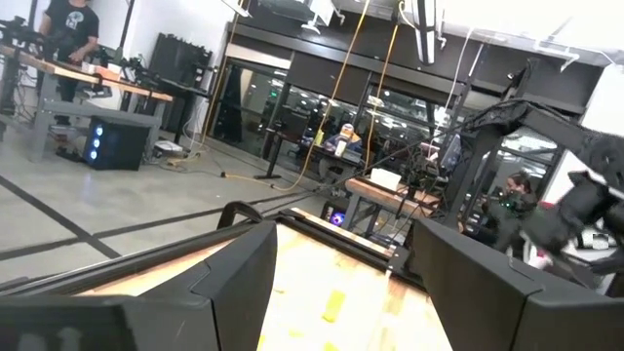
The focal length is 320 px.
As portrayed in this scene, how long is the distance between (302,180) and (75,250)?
9.231ft

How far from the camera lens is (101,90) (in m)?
2.731

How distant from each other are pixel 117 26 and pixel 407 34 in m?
3.388

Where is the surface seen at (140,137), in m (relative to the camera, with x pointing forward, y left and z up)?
(2.863, 1.589, 0.372)

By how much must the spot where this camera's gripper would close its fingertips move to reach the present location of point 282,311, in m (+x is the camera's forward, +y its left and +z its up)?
(0.359, 0.059, -0.179)

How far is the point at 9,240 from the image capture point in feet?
4.900

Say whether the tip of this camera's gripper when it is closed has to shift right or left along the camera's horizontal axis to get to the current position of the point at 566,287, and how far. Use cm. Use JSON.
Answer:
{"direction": "right", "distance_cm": 3.8}

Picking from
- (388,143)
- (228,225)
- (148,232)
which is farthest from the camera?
(388,143)

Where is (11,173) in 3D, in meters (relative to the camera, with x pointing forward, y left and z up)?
(2.132, 2.071, 0.039)

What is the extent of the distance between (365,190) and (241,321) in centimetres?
194.4

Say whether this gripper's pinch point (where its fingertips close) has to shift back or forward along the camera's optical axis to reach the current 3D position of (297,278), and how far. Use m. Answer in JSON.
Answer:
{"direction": "forward", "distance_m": 0.474}

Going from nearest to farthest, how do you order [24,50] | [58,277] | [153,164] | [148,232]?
1. [58,277]
2. [148,232]
3. [24,50]
4. [153,164]

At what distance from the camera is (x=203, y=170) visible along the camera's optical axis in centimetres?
366.8

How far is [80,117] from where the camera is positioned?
8.619ft

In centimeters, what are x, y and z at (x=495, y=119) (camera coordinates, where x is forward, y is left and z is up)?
(64.3, -37.0, 12.1)

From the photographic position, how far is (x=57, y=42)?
2593mm

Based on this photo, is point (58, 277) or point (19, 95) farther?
point (19, 95)

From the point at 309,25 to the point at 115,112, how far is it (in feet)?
8.891

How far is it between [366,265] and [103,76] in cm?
265.1

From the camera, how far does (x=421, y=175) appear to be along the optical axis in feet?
7.124

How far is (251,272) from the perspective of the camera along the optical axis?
0.078 metres

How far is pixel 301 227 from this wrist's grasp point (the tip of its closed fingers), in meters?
0.722

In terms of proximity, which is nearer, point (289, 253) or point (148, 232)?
point (289, 253)

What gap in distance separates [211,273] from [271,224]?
0.036 meters

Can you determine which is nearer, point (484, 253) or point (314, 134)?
point (484, 253)

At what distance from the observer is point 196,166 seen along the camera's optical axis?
12.194ft

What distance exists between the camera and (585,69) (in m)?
3.583
